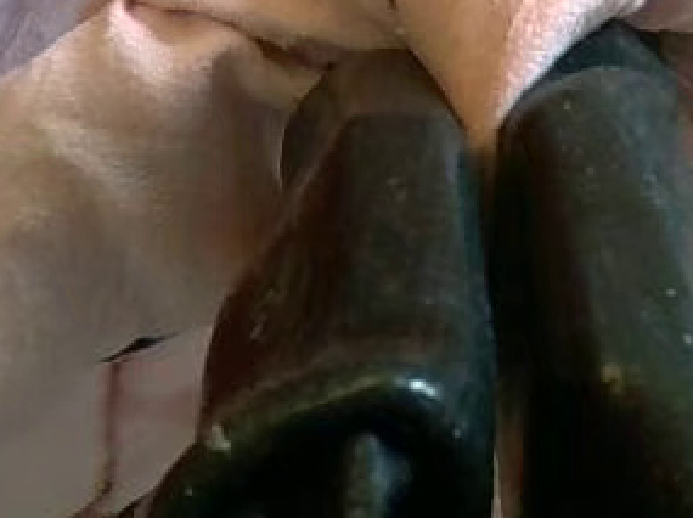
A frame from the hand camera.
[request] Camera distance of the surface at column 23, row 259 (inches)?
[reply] The surface at column 23, row 259 sits about 4.1in away.
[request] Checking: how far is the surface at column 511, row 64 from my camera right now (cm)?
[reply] Around 7.1cm.
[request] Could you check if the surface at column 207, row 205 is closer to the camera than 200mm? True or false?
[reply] True.
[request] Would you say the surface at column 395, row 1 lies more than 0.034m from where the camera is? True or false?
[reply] True.
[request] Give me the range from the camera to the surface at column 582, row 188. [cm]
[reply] I'd estimate 6.2cm.
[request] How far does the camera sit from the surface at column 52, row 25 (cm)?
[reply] Roughly 34.9cm.
